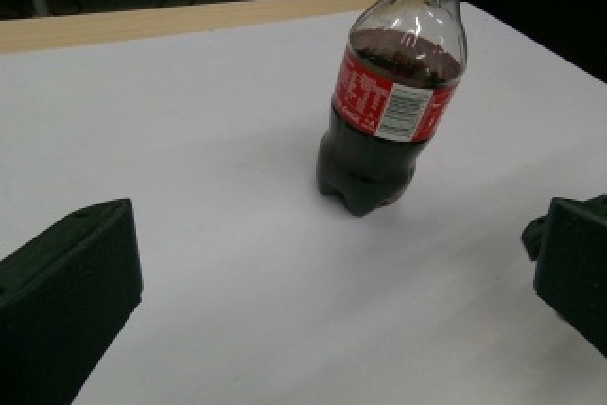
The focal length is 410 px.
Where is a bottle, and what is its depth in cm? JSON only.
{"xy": [403, 67], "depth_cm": 19.2}
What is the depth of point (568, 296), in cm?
8.5
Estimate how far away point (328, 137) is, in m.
0.245
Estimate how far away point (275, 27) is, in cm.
42.0
